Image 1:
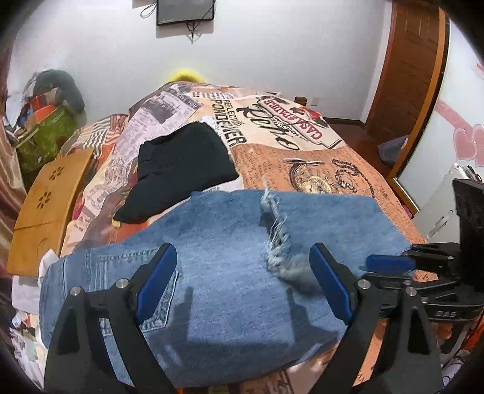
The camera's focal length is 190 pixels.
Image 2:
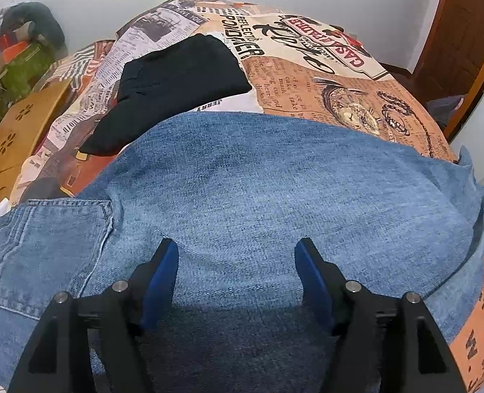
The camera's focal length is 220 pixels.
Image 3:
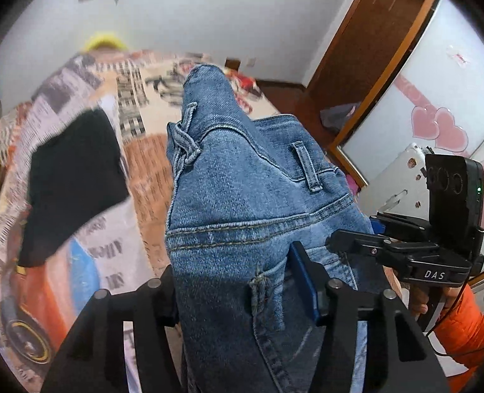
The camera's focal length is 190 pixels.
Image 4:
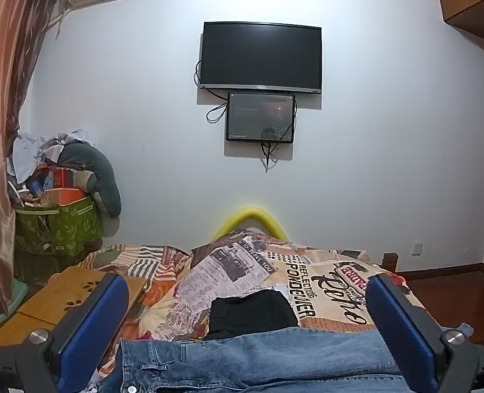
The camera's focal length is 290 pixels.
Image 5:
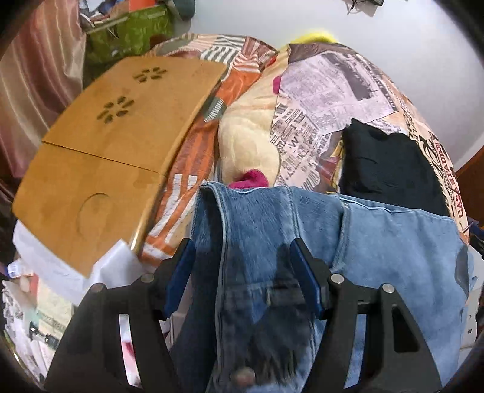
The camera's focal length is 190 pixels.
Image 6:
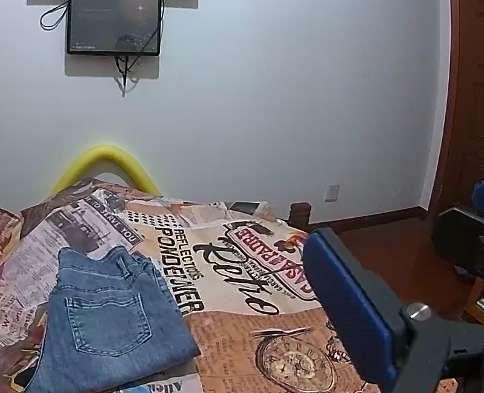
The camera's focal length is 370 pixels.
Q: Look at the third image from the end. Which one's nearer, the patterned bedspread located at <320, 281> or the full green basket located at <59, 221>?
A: patterned bedspread
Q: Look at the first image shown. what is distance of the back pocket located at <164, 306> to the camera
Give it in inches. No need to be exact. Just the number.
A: 6
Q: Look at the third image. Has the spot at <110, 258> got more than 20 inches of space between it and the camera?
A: no
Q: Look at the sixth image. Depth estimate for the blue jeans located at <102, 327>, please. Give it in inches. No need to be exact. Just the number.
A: 19
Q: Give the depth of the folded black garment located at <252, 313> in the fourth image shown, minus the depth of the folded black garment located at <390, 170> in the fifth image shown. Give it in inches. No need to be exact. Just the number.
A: 18
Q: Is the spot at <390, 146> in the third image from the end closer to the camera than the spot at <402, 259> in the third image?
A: no
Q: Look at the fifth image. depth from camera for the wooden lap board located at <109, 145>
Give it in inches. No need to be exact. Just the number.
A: 9
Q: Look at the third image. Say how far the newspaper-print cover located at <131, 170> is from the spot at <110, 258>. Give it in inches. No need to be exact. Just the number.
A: 5
